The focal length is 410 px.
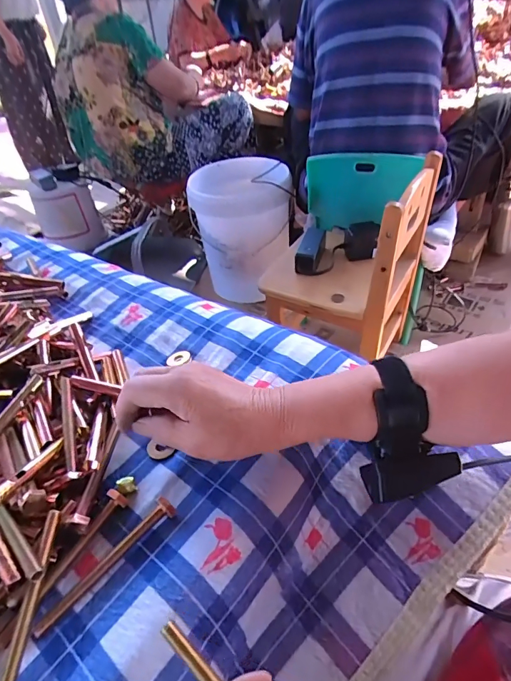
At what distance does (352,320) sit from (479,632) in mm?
623

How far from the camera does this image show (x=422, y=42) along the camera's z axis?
81.8cm

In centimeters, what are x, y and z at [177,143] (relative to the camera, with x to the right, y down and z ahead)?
(-27.0, -67.8, 141.9)

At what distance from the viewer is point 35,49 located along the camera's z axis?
6.783ft

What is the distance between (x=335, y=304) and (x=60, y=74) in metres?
1.19

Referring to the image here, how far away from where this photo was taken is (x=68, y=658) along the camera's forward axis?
0.789ft

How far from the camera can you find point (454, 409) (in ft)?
0.97

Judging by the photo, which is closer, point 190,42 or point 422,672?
point 422,672

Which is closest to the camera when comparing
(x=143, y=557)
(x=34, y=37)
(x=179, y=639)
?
(x=179, y=639)

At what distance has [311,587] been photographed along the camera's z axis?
317 millimetres

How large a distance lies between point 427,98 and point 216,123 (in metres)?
0.81

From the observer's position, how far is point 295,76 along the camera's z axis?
1053mm

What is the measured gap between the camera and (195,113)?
4.589 feet

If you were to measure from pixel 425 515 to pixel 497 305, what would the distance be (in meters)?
1.10

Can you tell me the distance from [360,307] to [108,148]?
103.6 centimetres

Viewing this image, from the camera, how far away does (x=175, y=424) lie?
11.79 inches

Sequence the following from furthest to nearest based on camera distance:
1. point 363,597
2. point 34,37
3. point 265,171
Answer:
point 34,37
point 265,171
point 363,597

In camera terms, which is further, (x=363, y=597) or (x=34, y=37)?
(x=34, y=37)

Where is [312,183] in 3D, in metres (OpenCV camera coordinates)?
(0.143, -0.391, 1.023)

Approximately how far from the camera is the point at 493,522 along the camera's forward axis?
12.97 inches

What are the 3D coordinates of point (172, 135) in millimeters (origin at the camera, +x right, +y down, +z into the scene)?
(-283, -699, 1402)

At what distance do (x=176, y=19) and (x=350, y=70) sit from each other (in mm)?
1844
